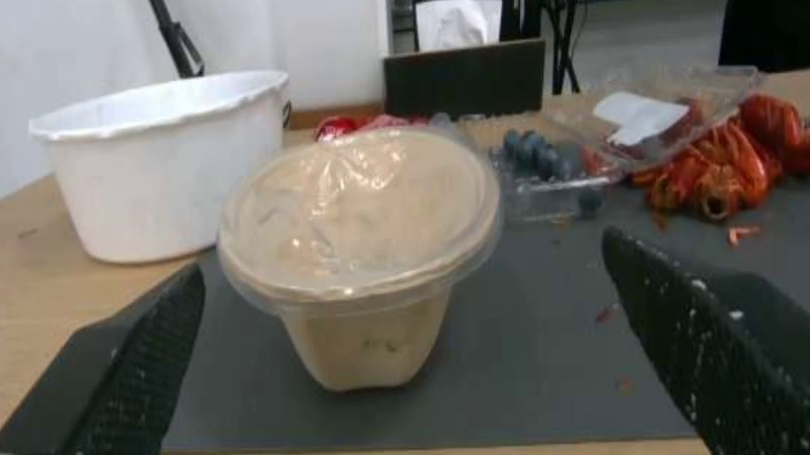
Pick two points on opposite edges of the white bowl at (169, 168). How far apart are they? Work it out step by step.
Real span ≈ 17.8 cm
Endpoints: (63, 195), (280, 141)
Span in the image = √((280 - 63)² + (195 - 141)²) = 224 px
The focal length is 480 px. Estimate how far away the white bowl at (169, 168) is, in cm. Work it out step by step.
Distance from the camera = focal length · real span / span in the image = 480 · 17.8 / 224 = 38.1 cm
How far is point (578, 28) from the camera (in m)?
2.65
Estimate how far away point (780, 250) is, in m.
0.30
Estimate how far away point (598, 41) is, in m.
2.66
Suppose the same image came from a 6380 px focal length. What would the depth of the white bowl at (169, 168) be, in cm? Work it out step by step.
Distance from the camera = focal length · real span / span in the image = 6380 · 17.8 / 224 = 507.0 cm
